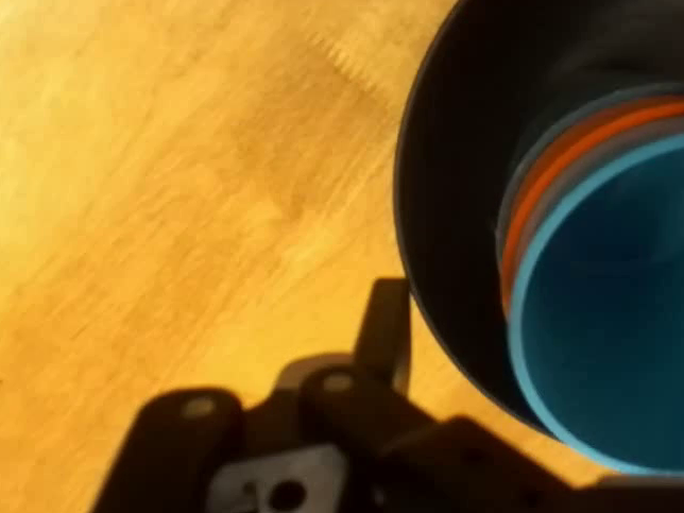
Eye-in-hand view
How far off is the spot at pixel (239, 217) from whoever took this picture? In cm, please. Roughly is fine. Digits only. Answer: 29
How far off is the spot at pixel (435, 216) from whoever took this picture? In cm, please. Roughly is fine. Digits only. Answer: 23
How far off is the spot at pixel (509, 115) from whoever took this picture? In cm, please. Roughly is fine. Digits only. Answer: 25
